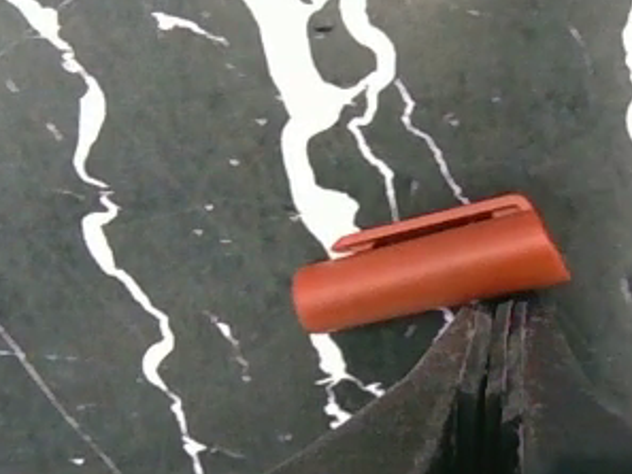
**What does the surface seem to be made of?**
Dark marble or a marble-look material

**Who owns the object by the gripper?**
Can't tell from the photo

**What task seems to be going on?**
The gripper seems to be picking up or placing an orange-red pen cap.

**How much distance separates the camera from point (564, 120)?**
Roughly 14 centimeters from the viewpoint.

